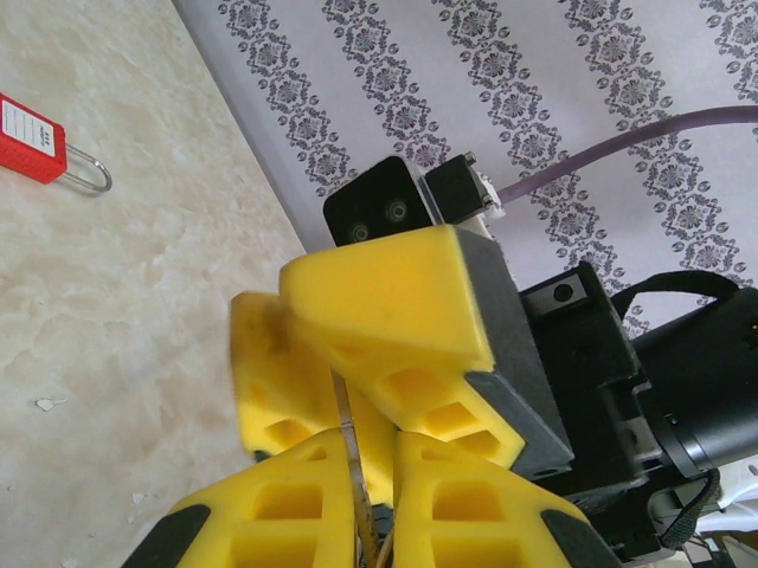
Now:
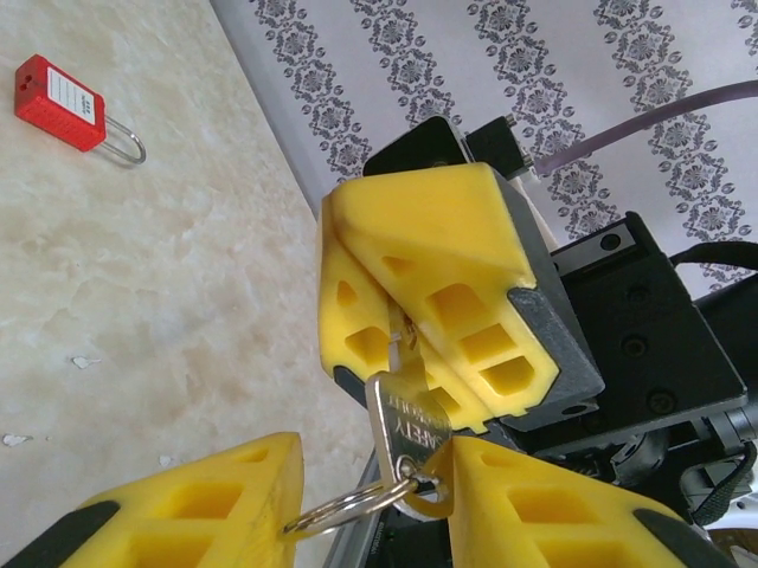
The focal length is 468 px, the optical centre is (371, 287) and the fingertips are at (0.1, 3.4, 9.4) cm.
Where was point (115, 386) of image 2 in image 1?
[83, 425]
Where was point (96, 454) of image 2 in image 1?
[63, 500]
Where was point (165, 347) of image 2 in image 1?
[136, 379]
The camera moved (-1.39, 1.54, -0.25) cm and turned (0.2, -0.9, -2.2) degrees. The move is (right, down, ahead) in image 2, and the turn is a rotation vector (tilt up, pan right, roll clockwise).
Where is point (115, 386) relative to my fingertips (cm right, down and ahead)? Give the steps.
In image 1: (83, 425)
Lens distortion: small
With the camera's turn undone = (83, 425) rotated by (-0.2, 0.9, 2.2) degrees = (88, 415)
Disparity in y = 415 - 386 = 29 px
Pixels from centre = 415 - 287 = 128 px
Depth = (focal length * move down - pixels from centre * move ahead) / disparity = (468 * 1.54 - 128 * (-0.25)) / 29 = (720.72 - (-32)) / 29 = 752.72 / 29 = 26.0 cm
Right of the camera: about -14.4 cm
Down from the camera: about 5.5 cm
Offset = (right, down, depth) - fingertips = (-14.4, 5.5, 26.0) - (0.1, 3.4, 9.4) = (-14.5, 2.1, 16.6) cm
Would the fingertips close on that exact spot? no
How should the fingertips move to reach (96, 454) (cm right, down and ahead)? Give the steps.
In image 1: (63, 500)
Lens distortion: small
With the camera's turn undone = (63, 500) rotated by (-0.2, 0.9, 2.2) degrees = (65, 488)
Disparity in y = 488 - 454 = 34 px
Pixels from centre = 488 - 287 = 201 px
Depth = (focal length * move down - pixels from centre * move ahead) / disparity = (468 * 1.54 - 201 * (-0.25)) / 34 = (720.72 - (-50.25)) / 34 = 770.97 / 34 = 22.7 cm
Right of the camera: about -13.5 cm
Down from the camera: about 8.2 cm
Offset = (right, down, depth) - fingertips = (-13.5, 8.2, 22.7) - (0.1, 3.4, 9.4) = (-13.6, 4.8, 13.3) cm
Would the fingertips close on that exact spot? no
